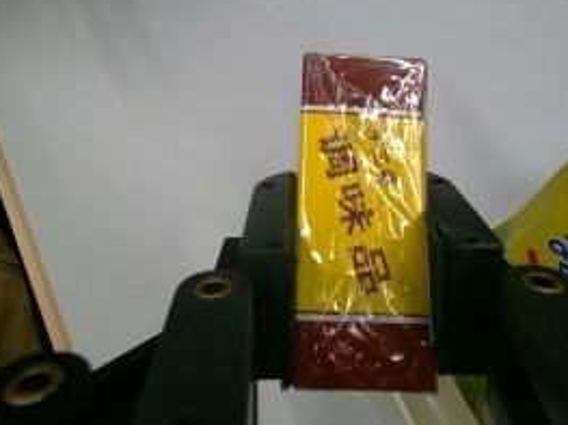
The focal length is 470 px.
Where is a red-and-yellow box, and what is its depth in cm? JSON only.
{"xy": [361, 223], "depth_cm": 9.0}
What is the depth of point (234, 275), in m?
0.073
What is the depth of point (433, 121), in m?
0.376
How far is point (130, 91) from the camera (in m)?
0.368
